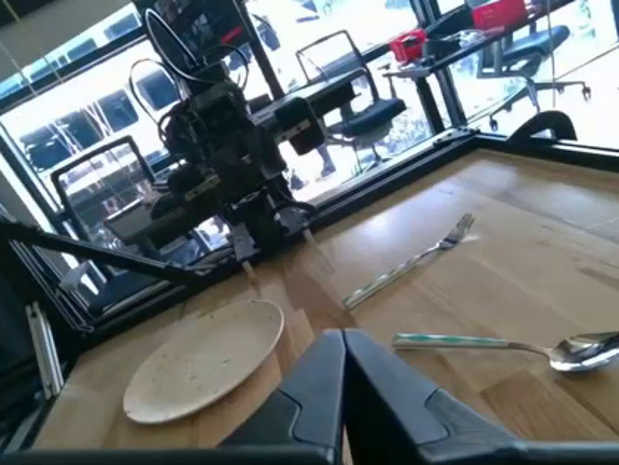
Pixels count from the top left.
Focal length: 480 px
the spoon L-R distance from jaws: 17.3 cm to the right
camera range to the spoon: 31.0 cm
